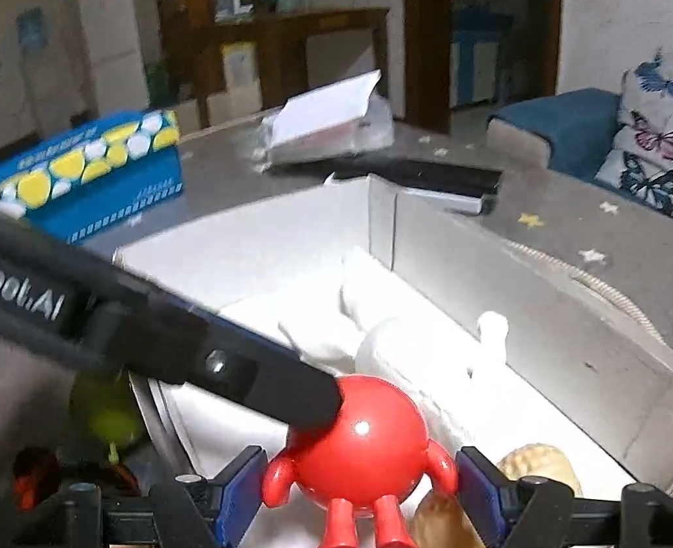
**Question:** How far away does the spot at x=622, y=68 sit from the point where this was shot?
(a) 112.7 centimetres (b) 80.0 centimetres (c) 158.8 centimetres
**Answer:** c

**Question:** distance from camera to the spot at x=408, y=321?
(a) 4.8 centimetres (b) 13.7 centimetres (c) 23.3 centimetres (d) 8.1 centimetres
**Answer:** c

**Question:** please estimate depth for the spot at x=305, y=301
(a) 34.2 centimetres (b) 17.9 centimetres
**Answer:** a

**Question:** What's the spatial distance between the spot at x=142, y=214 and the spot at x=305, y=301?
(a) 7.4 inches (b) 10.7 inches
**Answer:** b

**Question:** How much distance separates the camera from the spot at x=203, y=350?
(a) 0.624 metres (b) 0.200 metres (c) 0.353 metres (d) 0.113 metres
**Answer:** d

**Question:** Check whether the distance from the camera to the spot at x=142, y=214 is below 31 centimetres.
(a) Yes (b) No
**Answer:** b

